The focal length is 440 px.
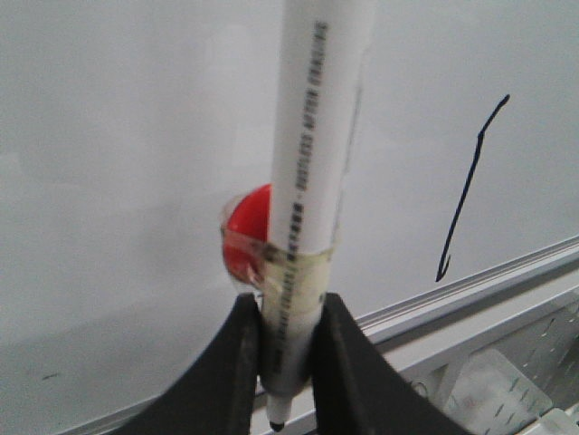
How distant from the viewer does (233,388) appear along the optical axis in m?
0.072

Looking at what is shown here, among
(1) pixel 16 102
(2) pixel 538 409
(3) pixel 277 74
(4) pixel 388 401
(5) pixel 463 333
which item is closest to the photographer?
(4) pixel 388 401

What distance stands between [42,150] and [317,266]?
0.073 meters

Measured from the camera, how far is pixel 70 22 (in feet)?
0.323

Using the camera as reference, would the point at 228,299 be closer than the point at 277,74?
No

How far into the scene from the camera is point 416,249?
0.214 meters

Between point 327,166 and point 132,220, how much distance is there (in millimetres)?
74

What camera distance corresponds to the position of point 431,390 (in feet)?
1.019

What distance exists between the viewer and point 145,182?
0.127 m

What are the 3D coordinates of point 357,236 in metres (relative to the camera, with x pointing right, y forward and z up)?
(0.028, 0.186, -0.015)

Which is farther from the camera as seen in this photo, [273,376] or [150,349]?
[150,349]

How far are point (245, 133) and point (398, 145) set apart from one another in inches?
2.57

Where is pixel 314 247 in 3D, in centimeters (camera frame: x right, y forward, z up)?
(0.5, 9.0, -1.0)

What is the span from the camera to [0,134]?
0.103 metres

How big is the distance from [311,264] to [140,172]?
0.197ft

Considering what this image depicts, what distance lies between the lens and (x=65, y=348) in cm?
14.3

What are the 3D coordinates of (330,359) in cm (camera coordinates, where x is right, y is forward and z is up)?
(0.8, 8.7, -3.1)

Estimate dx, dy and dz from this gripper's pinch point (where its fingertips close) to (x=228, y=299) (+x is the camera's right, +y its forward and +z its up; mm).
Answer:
(-23, 51, -4)

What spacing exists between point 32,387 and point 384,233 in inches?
5.57

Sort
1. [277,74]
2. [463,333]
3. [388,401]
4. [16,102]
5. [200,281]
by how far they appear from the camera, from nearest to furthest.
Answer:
[388,401] → [16,102] → [277,74] → [200,281] → [463,333]

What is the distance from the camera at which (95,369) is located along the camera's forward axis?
15.3cm

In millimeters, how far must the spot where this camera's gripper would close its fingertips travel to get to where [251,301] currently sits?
17

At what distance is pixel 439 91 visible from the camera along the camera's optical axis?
16.6cm

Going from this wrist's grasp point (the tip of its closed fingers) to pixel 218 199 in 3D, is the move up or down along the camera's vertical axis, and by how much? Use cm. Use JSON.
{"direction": "up", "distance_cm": 3.3}

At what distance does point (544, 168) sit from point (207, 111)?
0.193m

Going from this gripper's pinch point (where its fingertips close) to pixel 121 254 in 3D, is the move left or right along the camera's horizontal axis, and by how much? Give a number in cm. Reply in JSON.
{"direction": "left", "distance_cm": 5.0}

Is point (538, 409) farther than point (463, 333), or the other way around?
point (538, 409)
